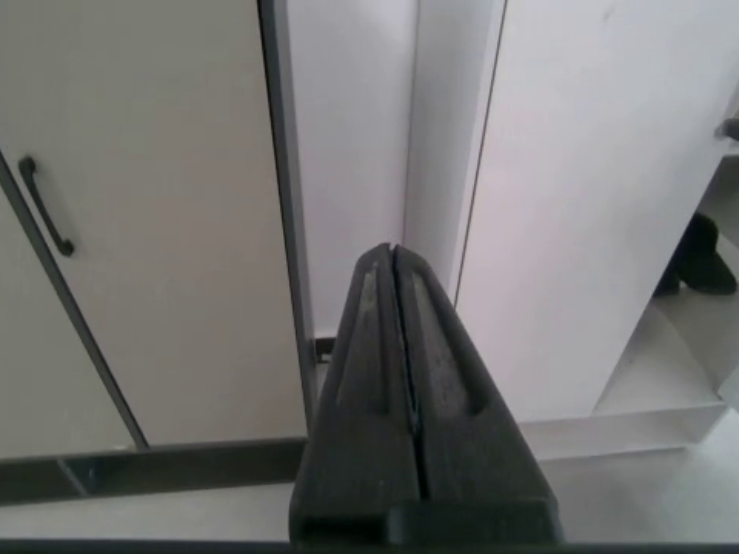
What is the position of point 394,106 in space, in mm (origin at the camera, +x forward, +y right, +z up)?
(491, 24, 165)

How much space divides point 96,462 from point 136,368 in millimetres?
222

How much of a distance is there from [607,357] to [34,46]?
0.503 meters

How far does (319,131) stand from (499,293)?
0.239 meters

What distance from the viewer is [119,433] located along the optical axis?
1.577 feet

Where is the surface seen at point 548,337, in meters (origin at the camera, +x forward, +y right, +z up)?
(0.452, 0.160, -0.055)

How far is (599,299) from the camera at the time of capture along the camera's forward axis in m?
0.426

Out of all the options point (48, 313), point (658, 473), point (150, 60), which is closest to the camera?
point (150, 60)

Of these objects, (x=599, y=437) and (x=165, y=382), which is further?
(x=599, y=437)

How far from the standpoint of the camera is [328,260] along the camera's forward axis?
61.3 cm

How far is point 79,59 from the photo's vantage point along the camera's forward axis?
0.873ft

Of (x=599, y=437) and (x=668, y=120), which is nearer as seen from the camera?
(x=668, y=120)

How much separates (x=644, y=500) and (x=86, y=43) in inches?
27.13

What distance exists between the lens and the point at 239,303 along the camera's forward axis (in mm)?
390

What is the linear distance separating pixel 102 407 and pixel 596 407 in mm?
515

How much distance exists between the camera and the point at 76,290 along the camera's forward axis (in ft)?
1.187

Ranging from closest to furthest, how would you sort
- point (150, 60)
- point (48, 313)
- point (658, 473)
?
point (150, 60) < point (48, 313) < point (658, 473)

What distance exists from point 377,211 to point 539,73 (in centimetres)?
29.4

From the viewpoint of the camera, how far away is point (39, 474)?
1.790 ft

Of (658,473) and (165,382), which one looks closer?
(165,382)

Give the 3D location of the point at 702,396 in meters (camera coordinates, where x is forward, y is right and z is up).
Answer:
(0.571, 0.375, -0.135)

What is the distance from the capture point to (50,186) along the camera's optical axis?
309 millimetres

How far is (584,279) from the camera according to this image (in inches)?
16.12
